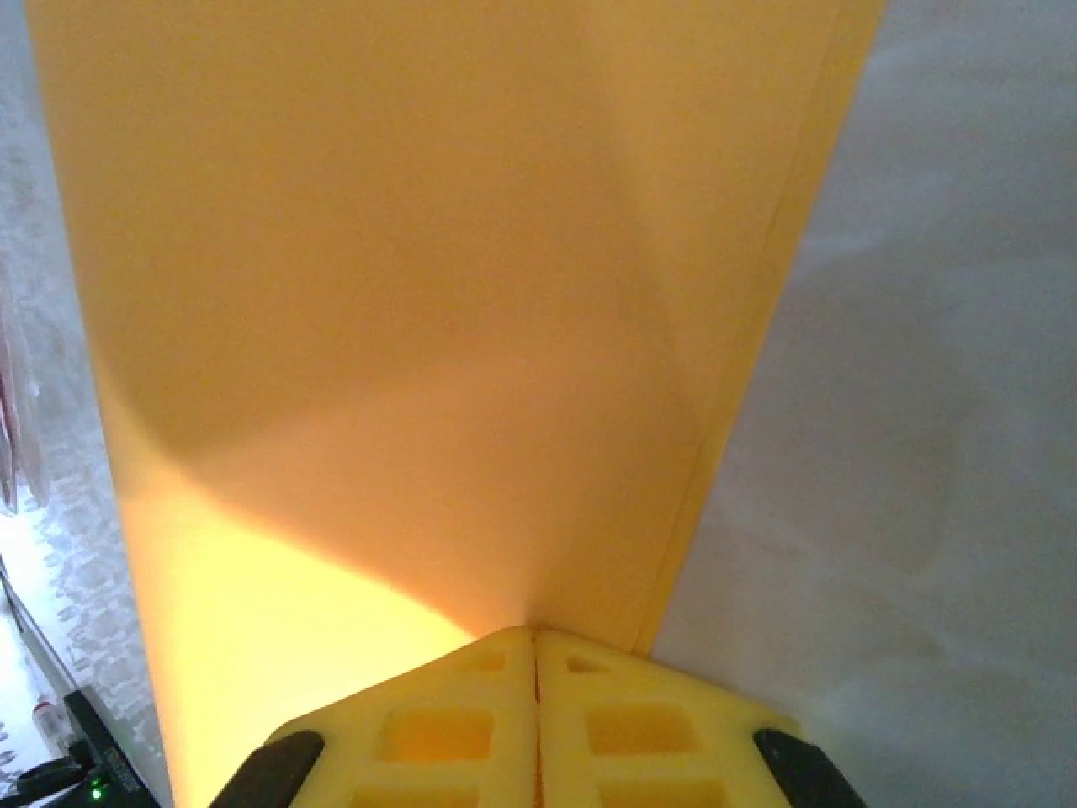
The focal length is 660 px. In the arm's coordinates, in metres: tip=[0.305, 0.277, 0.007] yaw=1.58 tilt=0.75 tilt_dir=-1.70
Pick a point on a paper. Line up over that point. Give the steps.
Paper: pixel (421, 303)
Going straight down, the gripper lands at: (543, 661)
Gap right in the image ~ -0.019 m
Gap up in the image ~ 0.049 m
Image right, in the arm's axes = (cos(yaw), sin(yaw)) = (cos(1.58), sin(1.58)) = (-0.009, 1.000)
Image up, in the arm's axes = (-sin(yaw), cos(yaw)) = (-1.000, -0.009)
Move = gap right * image right + gap up * image up = -0.019 * (-0.009, 1.000) + 0.049 * (-1.000, -0.009) = (-0.049, -0.019) m
Target = tip + move = (0.305, 0.277) + (-0.049, -0.019) = (0.256, 0.258) m
Distance to move = sqrt((-0.049)**2 + (-0.019)**2) = 0.053 m
Already lined up (within 0.02 m)? 0.053 >= 0.02, so no
